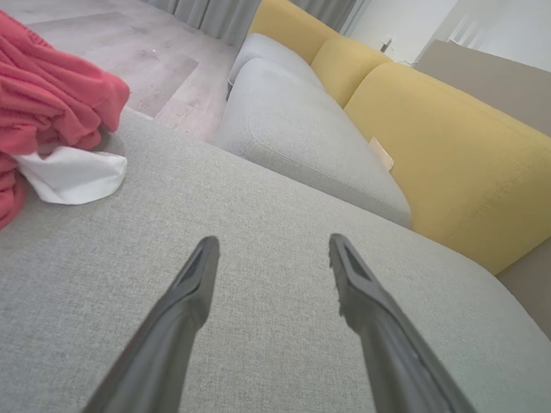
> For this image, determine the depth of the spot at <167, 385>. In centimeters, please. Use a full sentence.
The estimated depth of the spot at <167, 385> from the camera is 5.9 centimeters.
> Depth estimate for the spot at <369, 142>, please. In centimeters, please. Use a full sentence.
Seen from the camera, the spot at <369, 142> lies at a depth of 125.9 centimeters.
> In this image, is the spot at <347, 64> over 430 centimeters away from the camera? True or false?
false
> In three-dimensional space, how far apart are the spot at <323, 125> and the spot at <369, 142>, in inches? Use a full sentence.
The distance from the spot at <323, 125> to the spot at <369, 142> is 17.6 inches.
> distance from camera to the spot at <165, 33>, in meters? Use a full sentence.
Relative to the camera, the spot at <165, 33> sits at a depth of 2.397 meters.
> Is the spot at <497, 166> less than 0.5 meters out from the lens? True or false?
false
